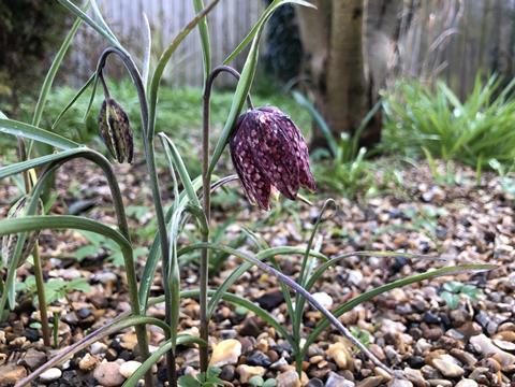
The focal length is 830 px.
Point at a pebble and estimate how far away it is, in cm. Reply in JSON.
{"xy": [225, 353], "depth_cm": 45.4}
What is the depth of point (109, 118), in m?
0.369
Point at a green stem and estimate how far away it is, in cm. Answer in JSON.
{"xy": [207, 210], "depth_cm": 38.0}
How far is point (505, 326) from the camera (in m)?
0.482
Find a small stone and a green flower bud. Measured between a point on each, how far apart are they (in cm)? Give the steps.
Small stone: pixel (447, 366), depth: about 44.4 cm
Green flower bud: pixel (116, 130), depth: about 37.0 cm
Offset across the image: about 20.3 cm
Depth offset = 44.4 - 37.0 = 7.4 cm
Straight-line distance = sqrt(offset across the image^2 + depth offset^2) = sqrt(20.3^2 + 7.4^2) = 21.6 cm
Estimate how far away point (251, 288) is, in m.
0.561
